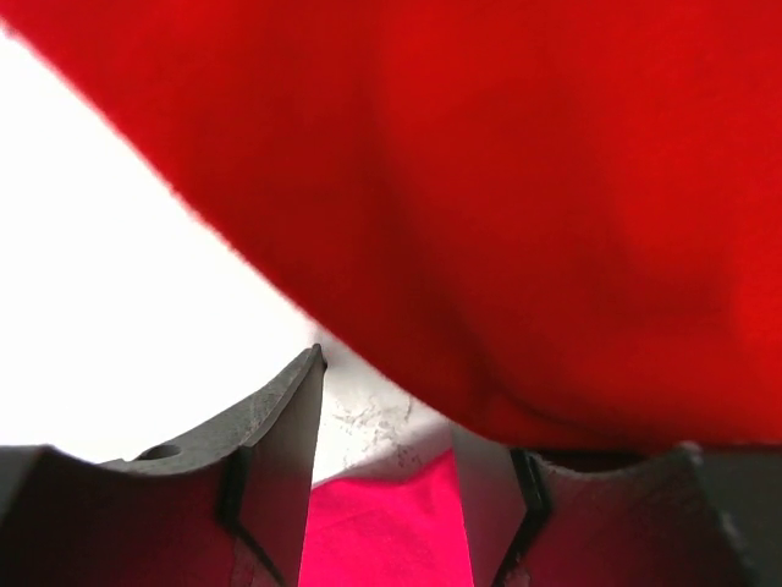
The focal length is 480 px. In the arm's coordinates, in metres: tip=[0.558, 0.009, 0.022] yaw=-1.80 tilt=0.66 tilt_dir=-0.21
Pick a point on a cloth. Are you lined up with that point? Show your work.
Cloth: pixel (375, 532)
Where the gripper would land if lowered vertically: (382, 356)
Error right in the picture ≈ -0.002 m
Error up in the picture ≈ -0.066 m
Picture right, in the arm's axes = (cos(yaw), sin(yaw)) = (cos(-1.80), sin(-1.80)) = (-0.227, -0.974)
Picture up, in the arm's axes = (-sin(yaw), cos(yaw)) = (0.974, -0.227)
Move = error right × picture right + error up × picture up = -0.002 × (-0.227, -0.974) + (-0.066) × (0.974, -0.227) = (-0.064, 0.017) m
New position = tip + move = (0.558, 0.009) + (-0.064, 0.017) = (0.494, 0.026) m
Distance to move = √((-0.064)² + 0.017²) = 0.066 m
Lined up (within 0.02 m)? 0.066 ≥ 0.02, so no
